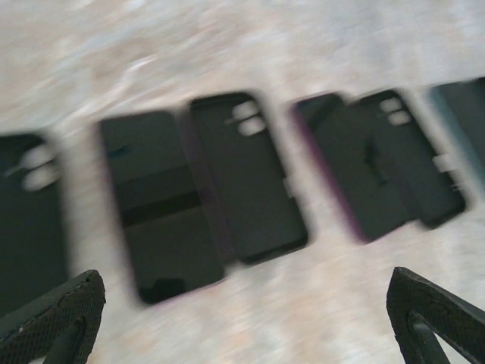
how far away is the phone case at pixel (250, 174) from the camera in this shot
Approx. 25.3 cm

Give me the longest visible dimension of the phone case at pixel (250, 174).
Approx. 15.1 cm

